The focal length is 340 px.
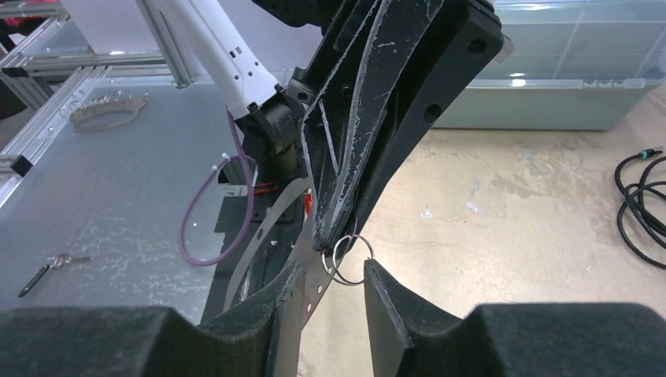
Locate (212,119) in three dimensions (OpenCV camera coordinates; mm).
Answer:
(-244, -141, 655)

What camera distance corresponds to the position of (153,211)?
1.729 ft

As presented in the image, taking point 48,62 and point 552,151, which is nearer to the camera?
point 552,151

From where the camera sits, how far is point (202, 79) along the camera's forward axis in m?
0.738

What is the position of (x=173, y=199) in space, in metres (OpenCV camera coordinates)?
(-0.263, 0.010, 0.541)

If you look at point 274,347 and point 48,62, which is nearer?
point 274,347

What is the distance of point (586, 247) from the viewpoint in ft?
1.480

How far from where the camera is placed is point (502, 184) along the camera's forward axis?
0.523m

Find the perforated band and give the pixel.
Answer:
(311, 271)

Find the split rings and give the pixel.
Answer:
(349, 256)

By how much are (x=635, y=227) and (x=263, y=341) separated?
58.1 centimetres

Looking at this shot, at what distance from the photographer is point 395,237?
480mm

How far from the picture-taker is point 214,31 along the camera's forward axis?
0.394m

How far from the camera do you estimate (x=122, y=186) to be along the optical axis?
0.564 metres

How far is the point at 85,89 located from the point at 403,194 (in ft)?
2.401

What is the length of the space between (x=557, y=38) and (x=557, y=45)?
0.012m

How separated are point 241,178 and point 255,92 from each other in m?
0.176

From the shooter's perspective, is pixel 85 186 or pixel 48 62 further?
pixel 48 62

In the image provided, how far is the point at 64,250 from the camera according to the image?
0.494 metres
